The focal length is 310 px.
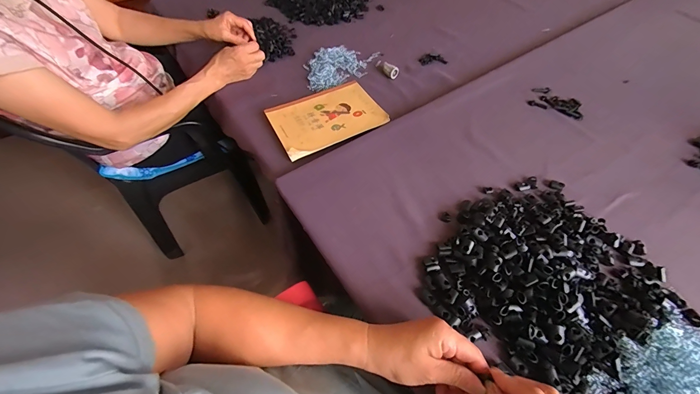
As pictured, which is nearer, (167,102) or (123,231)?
(167,102)

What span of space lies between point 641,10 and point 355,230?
3.548 feet

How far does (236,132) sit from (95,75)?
0.950 feet

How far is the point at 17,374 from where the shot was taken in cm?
15.5

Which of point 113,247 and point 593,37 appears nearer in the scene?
point 593,37

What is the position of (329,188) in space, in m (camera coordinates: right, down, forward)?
(-0.033, -0.014, 0.495)

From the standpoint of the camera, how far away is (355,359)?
322 millimetres

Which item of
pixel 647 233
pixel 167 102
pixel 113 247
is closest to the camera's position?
pixel 647 233

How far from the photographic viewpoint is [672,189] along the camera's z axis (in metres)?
0.496

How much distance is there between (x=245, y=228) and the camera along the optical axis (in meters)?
1.107

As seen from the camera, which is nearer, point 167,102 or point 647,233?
point 647,233

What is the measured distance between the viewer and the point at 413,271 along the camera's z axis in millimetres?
420

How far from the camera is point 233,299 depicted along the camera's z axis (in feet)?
1.094

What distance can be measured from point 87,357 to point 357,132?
49.7cm

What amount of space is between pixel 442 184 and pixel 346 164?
163 millimetres

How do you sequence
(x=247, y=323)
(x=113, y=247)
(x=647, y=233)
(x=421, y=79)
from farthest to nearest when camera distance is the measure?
(x=113, y=247), (x=421, y=79), (x=647, y=233), (x=247, y=323)

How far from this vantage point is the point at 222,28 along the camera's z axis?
724 millimetres

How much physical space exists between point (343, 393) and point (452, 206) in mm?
296

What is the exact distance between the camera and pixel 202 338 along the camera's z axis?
31.3 centimetres

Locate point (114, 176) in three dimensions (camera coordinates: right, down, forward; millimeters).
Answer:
(-594, -51, 780)

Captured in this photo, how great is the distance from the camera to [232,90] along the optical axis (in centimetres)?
70.3

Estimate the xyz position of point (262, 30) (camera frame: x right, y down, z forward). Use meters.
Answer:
(-0.229, -0.435, 0.809)

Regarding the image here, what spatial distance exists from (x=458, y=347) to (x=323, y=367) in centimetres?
15.1
